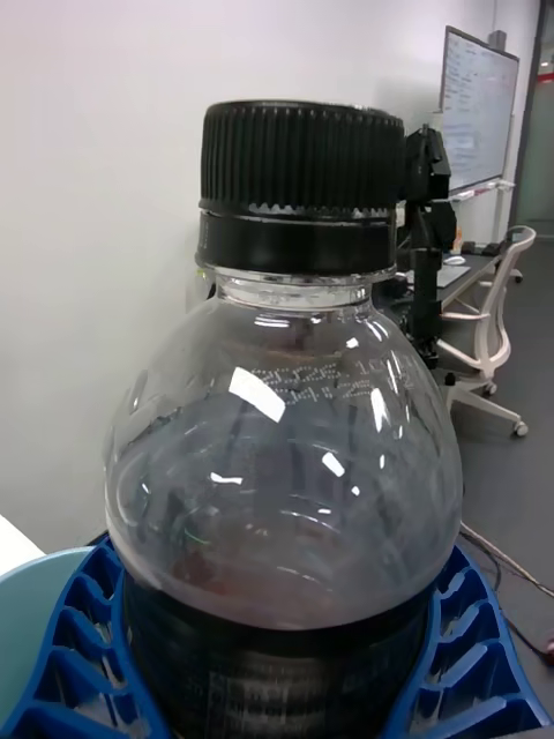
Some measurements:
**How far is the surface at (103, 239) away from the surface at (424, 72) (m)?**
2.65 m

**The surface at (97, 500) vs the surface at (23, 372): is the first one farther from the camera? Yes or no?**
yes

**Of the two, the surface at (184, 206) and the surface at (103, 239), which is closest to the camera?**
the surface at (103, 239)

**which is nearer, the surface at (25, 169) or the surface at (166, 101)**
the surface at (25, 169)

**how far away is the surface at (424, 72) from the camera in this shot
I need it in m.**
2.94 m

**How far is the surface at (184, 206) to the surface at (25, 169) (m)?**
0.57 m

**Roughly how far is the surface at (97, 500) from the surface at (166, 101) in the actual scene (m)?**
1.41 m

